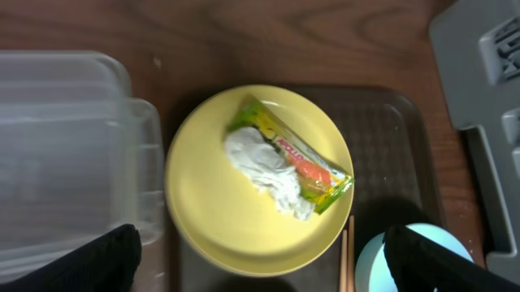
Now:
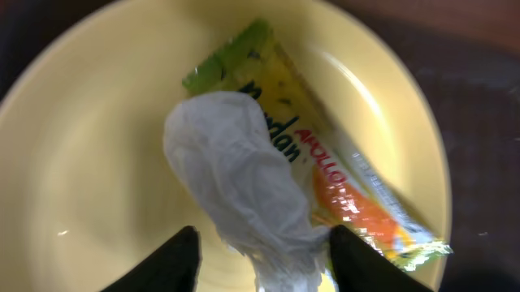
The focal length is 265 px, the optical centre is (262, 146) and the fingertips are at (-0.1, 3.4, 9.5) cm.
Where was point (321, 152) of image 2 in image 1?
[290, 148]
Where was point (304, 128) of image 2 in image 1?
[280, 139]
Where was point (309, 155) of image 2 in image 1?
[285, 150]
